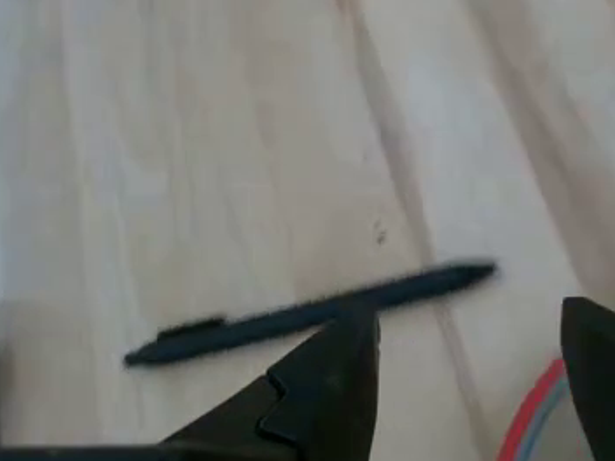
Is the point at (523,227) more than 10 cm from where the picture was taken? Write 1 for yes and 0 for no.
1

Which lies at the greater depth: the point at (248,254) or the point at (497,313)?
point at (248,254)

The slim black pen near (315,308) further away than the point at (95,130)? Write 1 for yes and 0 for no.
0

Can you tell how far the point at (437,453) is from the camera? In centimetres, please. Number only.
17

From the camera's point of view, is the point at (23,266) more than 10 cm away? Write 1 for yes and 0 for no.
1

What depth does the camera see the point at (607,245) at? In centimetres, please. Number only.
16

